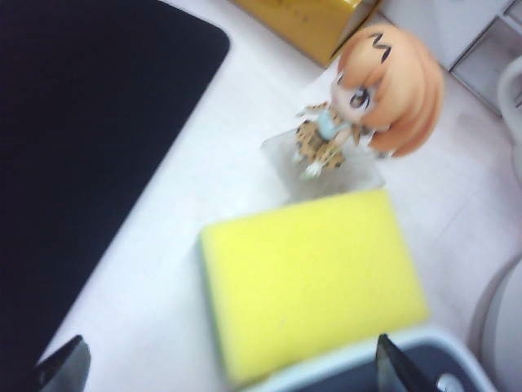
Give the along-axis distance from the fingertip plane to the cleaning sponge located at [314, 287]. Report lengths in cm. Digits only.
6.3
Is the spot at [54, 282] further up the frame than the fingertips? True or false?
True
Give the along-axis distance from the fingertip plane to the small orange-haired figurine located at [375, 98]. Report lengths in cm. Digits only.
10.2
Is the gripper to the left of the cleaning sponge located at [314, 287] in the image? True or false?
True
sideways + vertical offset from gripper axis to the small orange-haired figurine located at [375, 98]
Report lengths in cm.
right: 5.5; up: 3.2
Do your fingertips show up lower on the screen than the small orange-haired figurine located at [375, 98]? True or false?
True
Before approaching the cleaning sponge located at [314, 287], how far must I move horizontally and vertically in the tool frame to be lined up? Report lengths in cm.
right: 3.0; down: 4.5
